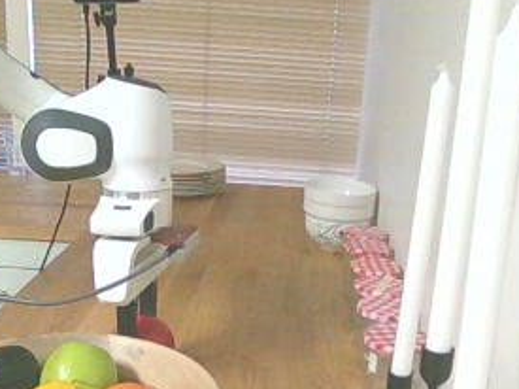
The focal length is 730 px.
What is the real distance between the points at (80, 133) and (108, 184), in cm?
7.2
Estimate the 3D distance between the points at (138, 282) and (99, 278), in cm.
6.0
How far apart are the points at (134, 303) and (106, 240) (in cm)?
9.8
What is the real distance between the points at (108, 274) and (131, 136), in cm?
16.1
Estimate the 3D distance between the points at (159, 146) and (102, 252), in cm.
14.1
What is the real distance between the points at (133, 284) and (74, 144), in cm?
17.4
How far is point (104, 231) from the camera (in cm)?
83.4
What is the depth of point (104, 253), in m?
0.833
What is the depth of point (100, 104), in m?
0.843
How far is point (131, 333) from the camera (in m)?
0.911
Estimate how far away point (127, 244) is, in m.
0.833
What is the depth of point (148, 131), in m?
0.847
